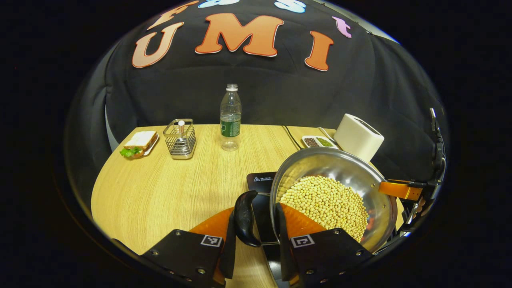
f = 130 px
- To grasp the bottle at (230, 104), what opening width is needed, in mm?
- 62 mm
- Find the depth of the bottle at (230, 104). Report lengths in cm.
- 34.3 cm
